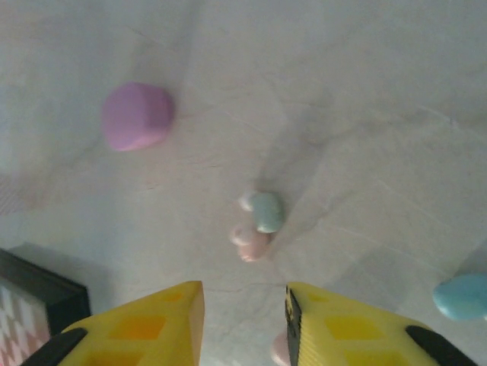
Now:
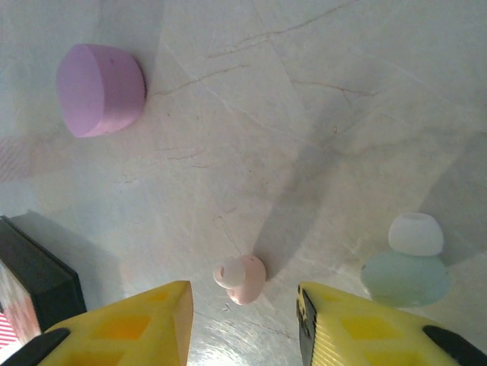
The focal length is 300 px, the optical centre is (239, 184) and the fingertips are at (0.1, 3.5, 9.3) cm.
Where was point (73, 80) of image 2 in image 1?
[119, 107]
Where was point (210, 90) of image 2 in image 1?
[223, 111]
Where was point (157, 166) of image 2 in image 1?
[179, 171]
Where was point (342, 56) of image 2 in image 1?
[309, 85]
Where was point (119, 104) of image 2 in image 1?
[155, 123]
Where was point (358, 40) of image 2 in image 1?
[317, 75]
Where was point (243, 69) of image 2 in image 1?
[247, 95]
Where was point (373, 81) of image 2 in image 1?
[327, 98]
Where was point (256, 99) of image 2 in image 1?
[256, 114]
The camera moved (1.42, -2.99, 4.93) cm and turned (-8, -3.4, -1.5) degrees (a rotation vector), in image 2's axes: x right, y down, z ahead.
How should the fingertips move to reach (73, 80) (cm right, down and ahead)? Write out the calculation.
Match in image 1: (119, 107)
Lens distortion: small
With the camera's turn undone = (119, 107) rotated by (8, 3.4, 1.5) degrees = (137, 60)
Shift in x = 137 − 73 = 64 px
Pixels from centre = 137 − 239 = -102 px
Depth = (focal length × move right − pixels from centre × move ahead) ÷ shift = (300 × 1.42 − (-102) × 4.93) ÷ 64 = (426 − (-502.86)) ÷ 64 = 928.86 ÷ 64 = 14.5 cm
Right of the camera = (x − centre x) × depth ÷ focal length = (73 − 239) × 14.5 ÷ 300 = -8.0 cm
Down from the camera = (y − centre y) × depth ÷ focal length = (80 − 184) × 14.5 ÷ 300 = -5.0 cm
From the fingertips = (right, down, depth) − fingertips = (-8.0, -5.0, 14.5) − (0.1, 3.5, 9.3) = (-8.1, -8.5, 5.2) cm
Between the fingers? no
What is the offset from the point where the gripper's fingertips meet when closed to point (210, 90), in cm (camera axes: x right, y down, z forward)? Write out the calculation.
Match in image 1: (223, 111)
Lens distortion: small
With the camera's turn undone = (223, 111) rotated by (8, 3.4, 1.5) degrees = (243, 65)
Shift in x = 243 − 210 = 33 px
Pixels from centre = 243 − 239 = 4 px
Depth = (focal length × move right − pixels from centre × move ahead) ÷ shift = (300 × 1.42 − 4 × 4.93) ÷ 33 = (426 − 19.72) ÷ 33 = 406.28 ÷ 33 = 12.3 cm
Right of the camera = (x − centre x) × depth ÷ focal length = (210 − 239) × 12.3 ÷ 300 = -1.2 cm
Down from the camera = (y − centre y) × depth ÷ focal length = (90 − 184) × 12.3 ÷ 300 = -3.9 cm
From the fingertips = (right, down, depth) − fingertips = (-1.2, -3.9, 12.3) − (0.1, 3.5, 9.3) = (-1.3, -7.4, 3.0) cm
Between the fingers? no
